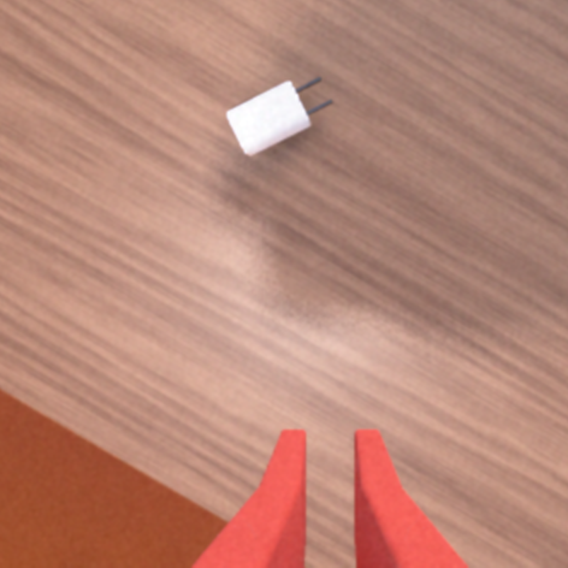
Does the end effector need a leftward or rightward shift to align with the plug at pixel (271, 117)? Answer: Left
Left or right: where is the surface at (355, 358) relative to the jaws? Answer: Right
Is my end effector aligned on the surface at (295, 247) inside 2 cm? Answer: No
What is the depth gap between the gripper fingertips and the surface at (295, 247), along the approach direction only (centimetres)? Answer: 25.0 cm
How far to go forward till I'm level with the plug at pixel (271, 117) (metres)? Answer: 0.230 m
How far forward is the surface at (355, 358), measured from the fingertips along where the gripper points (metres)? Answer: 0.248 m
